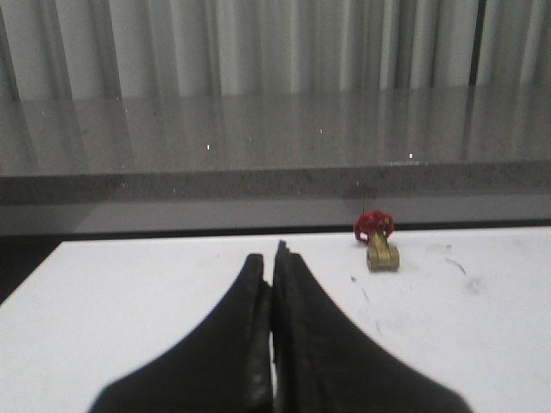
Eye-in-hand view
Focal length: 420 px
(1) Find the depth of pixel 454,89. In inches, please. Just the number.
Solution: 44.4
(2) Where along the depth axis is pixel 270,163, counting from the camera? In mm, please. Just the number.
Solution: 581
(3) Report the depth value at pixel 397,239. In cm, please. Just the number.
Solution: 56.4
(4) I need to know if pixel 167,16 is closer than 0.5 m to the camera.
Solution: No.
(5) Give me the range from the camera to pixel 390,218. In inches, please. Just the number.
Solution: 20.7
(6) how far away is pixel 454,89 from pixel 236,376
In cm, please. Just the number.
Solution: 120.2
